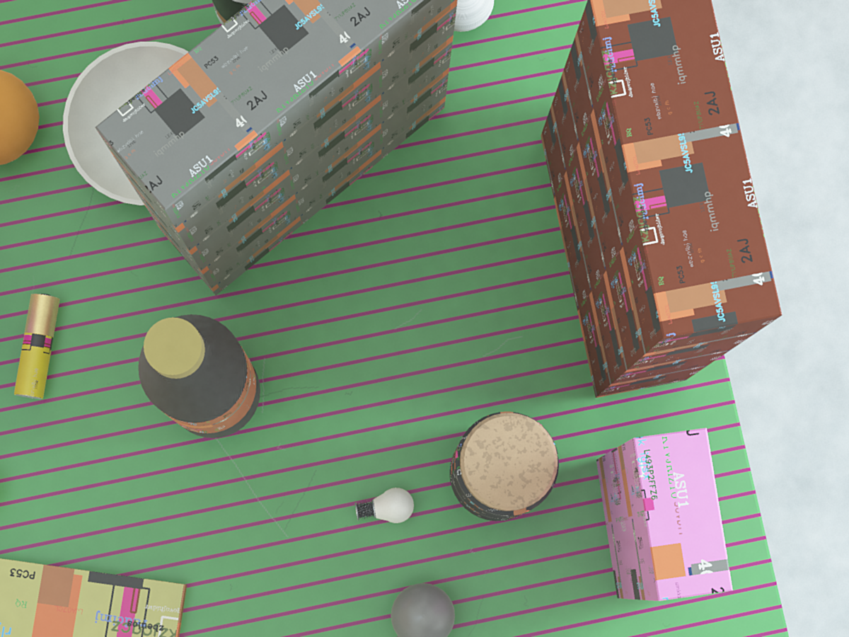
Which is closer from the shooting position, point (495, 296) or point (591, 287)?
point (591, 287)

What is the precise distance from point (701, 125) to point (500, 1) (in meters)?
0.347

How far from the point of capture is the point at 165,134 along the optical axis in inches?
36.74

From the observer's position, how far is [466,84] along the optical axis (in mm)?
1229

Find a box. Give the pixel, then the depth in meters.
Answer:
(655, 195), 0.916 meters

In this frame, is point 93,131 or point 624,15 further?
point 93,131

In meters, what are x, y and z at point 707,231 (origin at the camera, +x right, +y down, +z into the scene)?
(0.139, -0.043, 0.914)

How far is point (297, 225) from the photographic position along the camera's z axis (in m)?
1.203

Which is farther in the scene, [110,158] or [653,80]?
[110,158]

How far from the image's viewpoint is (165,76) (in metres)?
0.937

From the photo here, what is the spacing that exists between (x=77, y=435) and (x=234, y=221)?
0.216 m

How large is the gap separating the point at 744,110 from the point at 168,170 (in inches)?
46.92

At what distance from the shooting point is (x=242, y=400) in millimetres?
1102

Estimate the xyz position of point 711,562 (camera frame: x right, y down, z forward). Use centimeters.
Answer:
(15.4, 13.1, 100.7)

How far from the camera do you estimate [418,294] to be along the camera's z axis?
120.9cm

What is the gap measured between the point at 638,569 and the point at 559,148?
0.262 meters

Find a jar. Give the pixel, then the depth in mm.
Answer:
(504, 466), 1070 mm

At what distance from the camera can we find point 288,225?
118.2 centimetres

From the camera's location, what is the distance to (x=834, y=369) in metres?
1.977
